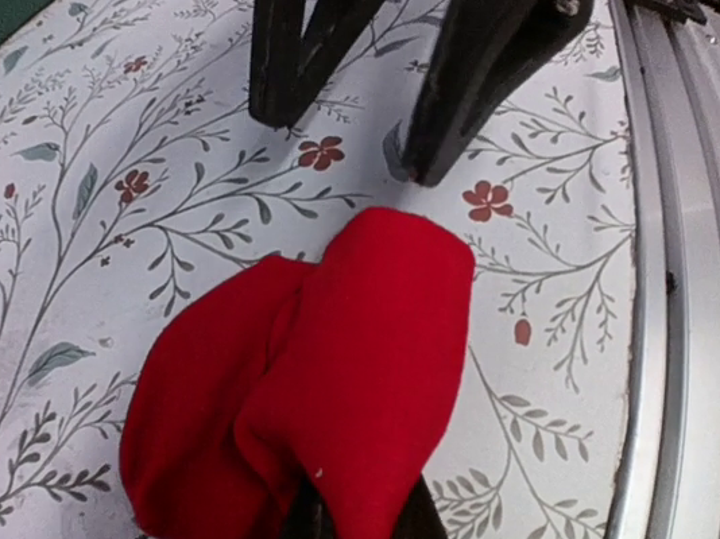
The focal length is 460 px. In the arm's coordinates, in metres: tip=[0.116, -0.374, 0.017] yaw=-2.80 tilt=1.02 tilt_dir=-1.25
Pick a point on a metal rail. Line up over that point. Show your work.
Metal rail: pixel (703, 337)
Going straight down, the gripper lands at: (362, 482)
Offset right in the picture ≈ 0.116 m
Offset up in the picture ≈ 0.035 m
Picture right, in the arm's axes = (cos(yaw), sin(yaw)) = (cos(-2.80), sin(-2.80)) = (-0.942, -0.335)
Picture up, in the arm's axes = (-sin(yaw), cos(yaw)) = (0.335, -0.942)
Move = offset right * picture right + offset up * picture up = 0.116 * (-0.942, -0.335) + 0.035 * (0.335, -0.942) = (-0.098, -0.072) m
Goal = tip + move = (0.116, -0.374) + (-0.098, -0.072) = (0.018, -0.446) m
Distance to move = sqrt((-0.098)^2 + (-0.072)^2) = 0.122 m
Lined up before the move (within 0.02 m)? 0.122 >= 0.02, so no
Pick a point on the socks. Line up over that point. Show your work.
Socks: pixel (318, 377)
Going straight down, the gripper lands at: (362, 482)
Offset right in the picture ≈ -0.009 m
Offset up in the picture ≈ 0.018 m
Picture right, in the arm's axes = (cos(yaw), sin(yaw)) = (cos(-2.80), sin(-2.80)) = (-0.942, -0.335)
Picture up, in the arm's axes = (-sin(yaw), cos(yaw)) = (0.335, -0.942)
Move = offset right * picture right + offset up * picture up = -0.009 * (-0.942, -0.335) + 0.018 * (0.335, -0.942) = (0.015, -0.014) m
Goal = tip + move = (0.116, -0.374) + (0.015, -0.014) = (0.131, -0.388) m
Distance to move = sqrt(0.015^2 + (-0.014)^2) = 0.021 m
Lined up before the move (within 0.02 m)? 0.021 >= 0.02, so no
